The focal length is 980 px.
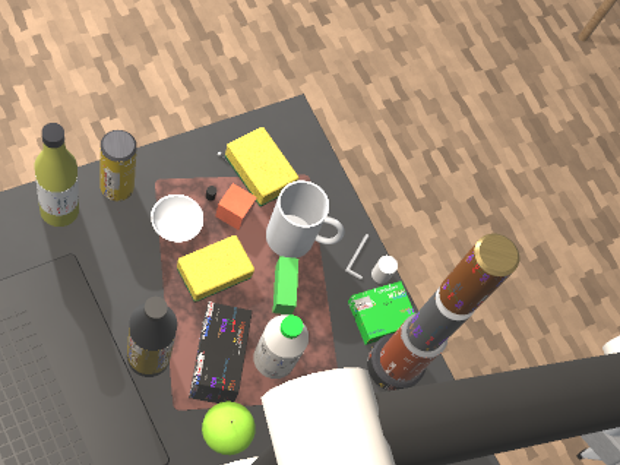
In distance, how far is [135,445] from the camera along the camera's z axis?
136.0 centimetres

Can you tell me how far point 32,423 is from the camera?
4.409 feet

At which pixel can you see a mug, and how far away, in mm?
(301, 211), 1552 mm

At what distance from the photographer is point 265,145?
1575 mm

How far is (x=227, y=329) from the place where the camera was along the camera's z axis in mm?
1390

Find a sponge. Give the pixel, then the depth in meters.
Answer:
(261, 165), 1.558 meters

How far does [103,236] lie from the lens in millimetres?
1498

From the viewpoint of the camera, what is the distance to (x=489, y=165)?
257.8 centimetres

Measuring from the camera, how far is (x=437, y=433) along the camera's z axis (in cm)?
93.3

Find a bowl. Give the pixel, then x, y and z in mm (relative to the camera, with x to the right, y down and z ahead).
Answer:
(177, 218), at (-207, -22, 1529)

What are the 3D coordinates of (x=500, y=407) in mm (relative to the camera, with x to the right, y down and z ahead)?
(188, 173, 977)

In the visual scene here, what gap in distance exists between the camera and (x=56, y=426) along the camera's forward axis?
1348 millimetres

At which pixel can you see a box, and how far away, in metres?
[221,353], 1.374 metres
